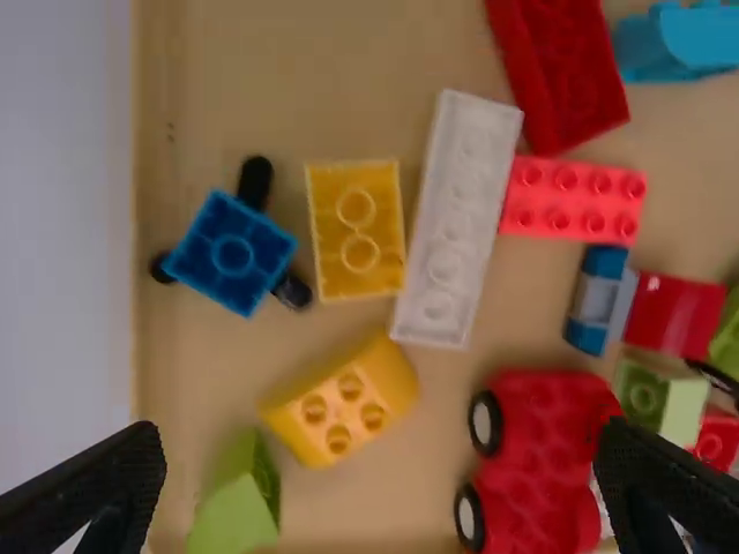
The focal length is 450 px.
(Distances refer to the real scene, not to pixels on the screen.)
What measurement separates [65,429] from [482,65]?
9.00 inches

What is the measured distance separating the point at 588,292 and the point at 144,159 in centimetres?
19.2

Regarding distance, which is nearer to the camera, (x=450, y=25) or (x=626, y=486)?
(x=626, y=486)

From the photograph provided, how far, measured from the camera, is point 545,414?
19.4 cm

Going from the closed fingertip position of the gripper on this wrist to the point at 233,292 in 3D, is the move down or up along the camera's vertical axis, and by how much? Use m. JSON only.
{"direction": "up", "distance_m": 0.030}

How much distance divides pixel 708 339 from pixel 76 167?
0.264m

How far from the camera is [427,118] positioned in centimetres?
18.5

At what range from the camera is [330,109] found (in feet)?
0.584

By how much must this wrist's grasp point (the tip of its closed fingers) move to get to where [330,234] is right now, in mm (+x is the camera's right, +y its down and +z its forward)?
(-18, -51, 71)

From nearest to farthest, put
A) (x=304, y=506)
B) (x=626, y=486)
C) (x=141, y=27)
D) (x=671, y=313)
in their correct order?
(x=626, y=486)
(x=141, y=27)
(x=671, y=313)
(x=304, y=506)

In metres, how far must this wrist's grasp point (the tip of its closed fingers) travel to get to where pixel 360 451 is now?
0.125

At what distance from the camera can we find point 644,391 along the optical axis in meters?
0.210

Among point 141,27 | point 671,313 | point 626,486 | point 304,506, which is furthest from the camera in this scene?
point 304,506

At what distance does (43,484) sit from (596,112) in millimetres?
197

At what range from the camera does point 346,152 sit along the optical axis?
18.2 cm

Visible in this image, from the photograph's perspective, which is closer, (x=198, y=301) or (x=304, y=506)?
(x=198, y=301)

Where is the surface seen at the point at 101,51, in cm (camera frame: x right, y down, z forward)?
(-10.0, -8.3, 16.0)

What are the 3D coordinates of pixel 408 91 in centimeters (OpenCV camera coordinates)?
(1.2, -7.7, 18.2)

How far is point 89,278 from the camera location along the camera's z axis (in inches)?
6.86

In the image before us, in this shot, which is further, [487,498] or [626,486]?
[487,498]

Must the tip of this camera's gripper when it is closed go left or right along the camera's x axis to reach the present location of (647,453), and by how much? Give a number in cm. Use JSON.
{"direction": "right", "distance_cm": 4.6}

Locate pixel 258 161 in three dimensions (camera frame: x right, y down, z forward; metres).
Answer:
(-0.046, -0.046, 0.171)

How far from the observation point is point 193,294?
18.3 centimetres

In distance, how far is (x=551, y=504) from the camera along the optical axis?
0.201 meters

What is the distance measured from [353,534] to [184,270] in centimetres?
15.4

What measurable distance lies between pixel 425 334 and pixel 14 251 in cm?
16.1

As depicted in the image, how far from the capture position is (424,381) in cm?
20.9
